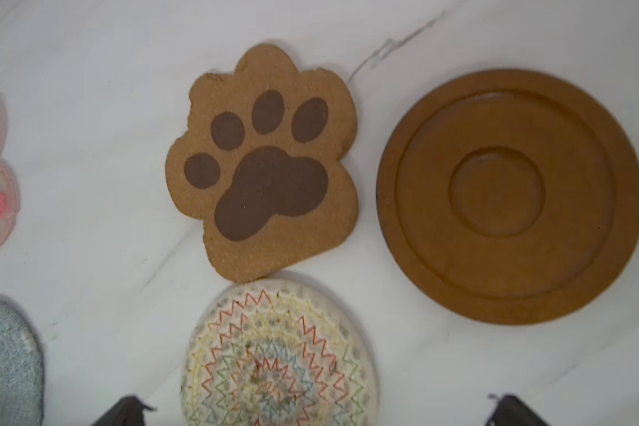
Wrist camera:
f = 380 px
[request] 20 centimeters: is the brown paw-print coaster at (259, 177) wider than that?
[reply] No
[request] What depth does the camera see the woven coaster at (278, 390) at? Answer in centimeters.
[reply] 19.3 centimeters
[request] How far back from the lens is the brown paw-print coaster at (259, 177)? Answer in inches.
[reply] 8.2 inches
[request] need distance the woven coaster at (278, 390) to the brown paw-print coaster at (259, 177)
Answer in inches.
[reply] 4.1 inches
